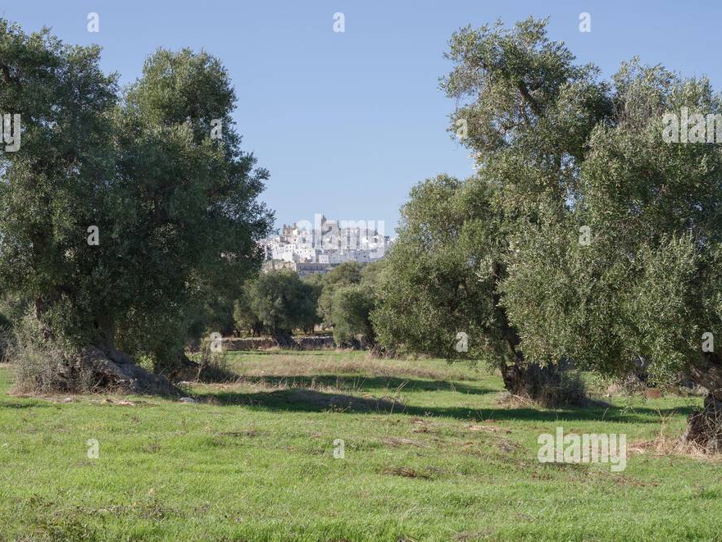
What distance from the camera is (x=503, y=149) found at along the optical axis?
27177mm

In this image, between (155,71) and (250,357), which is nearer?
(155,71)

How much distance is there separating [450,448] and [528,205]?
32.5 ft

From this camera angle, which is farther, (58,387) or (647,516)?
(58,387)

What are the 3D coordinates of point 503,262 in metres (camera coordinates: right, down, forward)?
(5.67, -0.33, 31.20)

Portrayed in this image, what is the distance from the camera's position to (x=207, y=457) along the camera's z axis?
16.5 meters

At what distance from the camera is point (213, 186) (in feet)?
121

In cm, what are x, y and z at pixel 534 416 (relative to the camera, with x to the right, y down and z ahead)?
(661, 556, 2982)

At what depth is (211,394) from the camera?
31762 millimetres

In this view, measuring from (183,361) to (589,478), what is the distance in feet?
88.4

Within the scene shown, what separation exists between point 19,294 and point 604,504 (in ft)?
76.1

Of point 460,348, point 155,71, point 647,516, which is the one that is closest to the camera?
point 647,516

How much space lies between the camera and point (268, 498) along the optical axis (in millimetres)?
12931

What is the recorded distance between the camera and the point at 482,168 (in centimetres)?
2885

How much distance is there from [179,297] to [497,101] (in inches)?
551

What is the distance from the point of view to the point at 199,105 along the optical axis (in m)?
40.3

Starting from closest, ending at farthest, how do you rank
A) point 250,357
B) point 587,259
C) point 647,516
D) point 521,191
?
point 647,516 → point 587,259 → point 521,191 → point 250,357

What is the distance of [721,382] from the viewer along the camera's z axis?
819 inches

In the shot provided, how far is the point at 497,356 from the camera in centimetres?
3347

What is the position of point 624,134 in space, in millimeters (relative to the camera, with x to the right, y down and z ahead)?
(6955, -3599, 20820)

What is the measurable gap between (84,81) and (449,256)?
54.3 feet

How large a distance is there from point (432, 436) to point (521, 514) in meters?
9.02

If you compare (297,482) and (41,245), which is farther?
(41,245)
